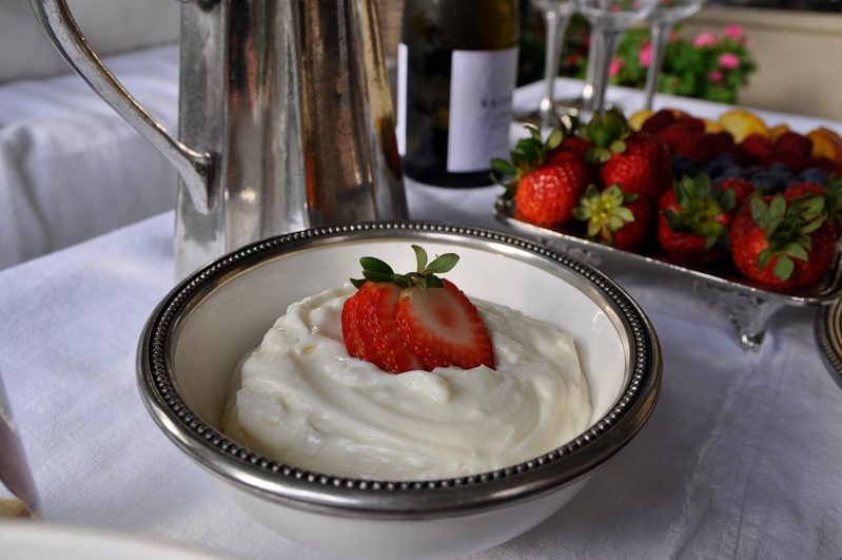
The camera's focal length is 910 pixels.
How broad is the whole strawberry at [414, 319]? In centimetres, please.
4.2 centimetres.
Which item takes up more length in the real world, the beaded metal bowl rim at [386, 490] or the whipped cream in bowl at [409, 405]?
The beaded metal bowl rim.
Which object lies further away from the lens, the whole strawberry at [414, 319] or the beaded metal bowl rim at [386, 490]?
The whole strawberry.
